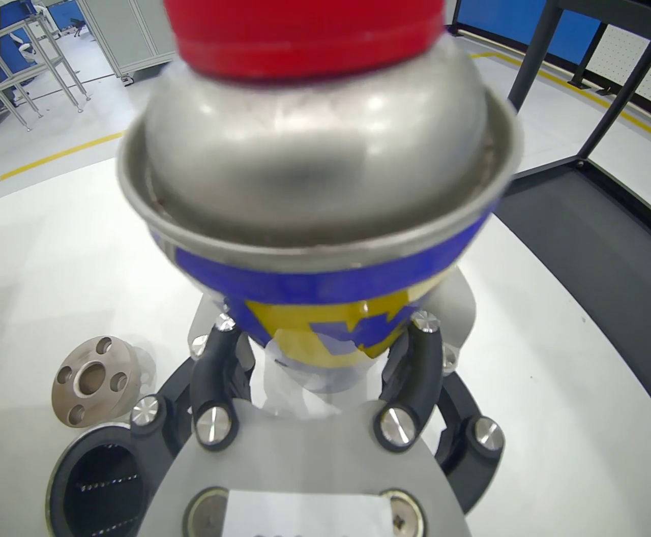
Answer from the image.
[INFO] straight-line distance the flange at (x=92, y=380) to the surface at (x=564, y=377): 32.5 cm
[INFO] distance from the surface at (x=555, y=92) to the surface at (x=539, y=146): 87.2 cm
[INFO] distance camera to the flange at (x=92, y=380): 16.2 cm
